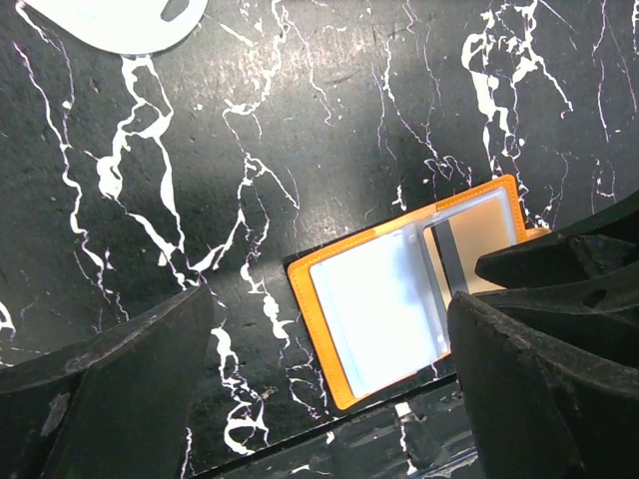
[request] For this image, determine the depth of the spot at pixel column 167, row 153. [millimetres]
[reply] 225 mm
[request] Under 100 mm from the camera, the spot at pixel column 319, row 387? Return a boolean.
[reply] False
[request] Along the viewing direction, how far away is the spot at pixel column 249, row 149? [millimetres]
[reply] 235 mm
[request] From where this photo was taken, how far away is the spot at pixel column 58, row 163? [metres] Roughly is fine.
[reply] 0.21 m
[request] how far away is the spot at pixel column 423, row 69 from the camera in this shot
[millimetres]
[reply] 249 mm
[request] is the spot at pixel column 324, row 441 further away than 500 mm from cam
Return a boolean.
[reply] False
